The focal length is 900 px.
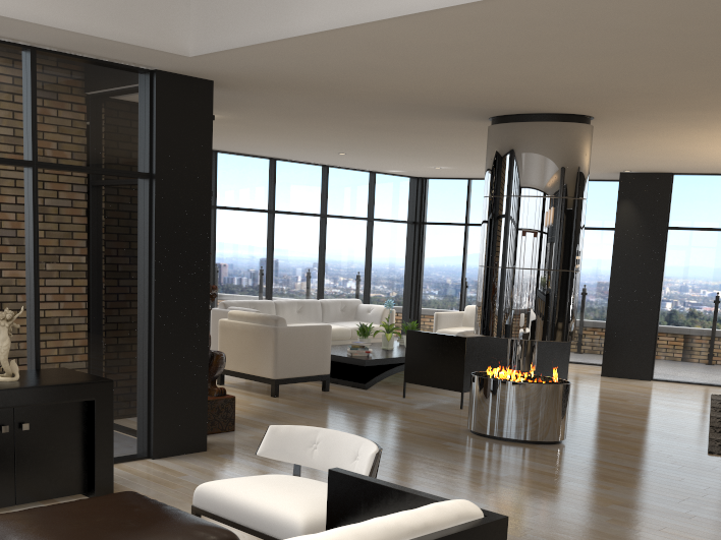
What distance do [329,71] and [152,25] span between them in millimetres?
1177

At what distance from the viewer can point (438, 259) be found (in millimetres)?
14555

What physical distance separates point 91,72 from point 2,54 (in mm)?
599

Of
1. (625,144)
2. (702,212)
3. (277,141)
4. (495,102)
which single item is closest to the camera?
(495,102)

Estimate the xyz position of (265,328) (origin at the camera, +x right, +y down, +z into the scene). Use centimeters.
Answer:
(-100, 62, 947)

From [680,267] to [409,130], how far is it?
5010 mm

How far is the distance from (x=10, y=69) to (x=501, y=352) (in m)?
5.74

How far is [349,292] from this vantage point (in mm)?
13651

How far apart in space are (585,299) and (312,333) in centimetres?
557

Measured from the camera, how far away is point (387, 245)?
14208mm

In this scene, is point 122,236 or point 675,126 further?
point 675,126

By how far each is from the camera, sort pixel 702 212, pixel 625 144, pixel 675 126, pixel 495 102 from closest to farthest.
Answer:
pixel 495 102
pixel 675 126
pixel 625 144
pixel 702 212

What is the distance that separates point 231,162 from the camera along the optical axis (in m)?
12.0

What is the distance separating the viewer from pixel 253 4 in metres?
5.47

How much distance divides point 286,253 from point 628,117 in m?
6.12

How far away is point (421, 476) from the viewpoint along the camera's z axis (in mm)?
6312

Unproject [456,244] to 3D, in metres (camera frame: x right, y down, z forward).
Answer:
(1.52, -0.39, 14.45)

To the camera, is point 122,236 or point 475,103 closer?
point 122,236

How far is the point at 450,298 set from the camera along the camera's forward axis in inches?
570

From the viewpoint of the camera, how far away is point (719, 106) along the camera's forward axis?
687cm

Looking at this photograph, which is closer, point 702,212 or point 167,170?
point 167,170

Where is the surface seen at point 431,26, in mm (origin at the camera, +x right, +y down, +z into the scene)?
(362, -1235, 4868)

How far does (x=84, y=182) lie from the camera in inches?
240
